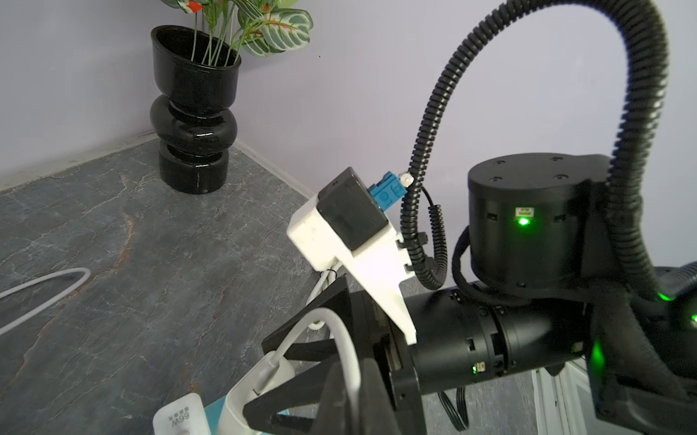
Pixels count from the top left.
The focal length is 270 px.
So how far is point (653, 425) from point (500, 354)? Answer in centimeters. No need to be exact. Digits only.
5

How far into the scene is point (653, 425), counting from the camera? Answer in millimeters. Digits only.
105

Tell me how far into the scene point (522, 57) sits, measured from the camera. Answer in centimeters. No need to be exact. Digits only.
36

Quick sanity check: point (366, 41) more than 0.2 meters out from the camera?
Yes

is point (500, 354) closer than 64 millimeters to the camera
No

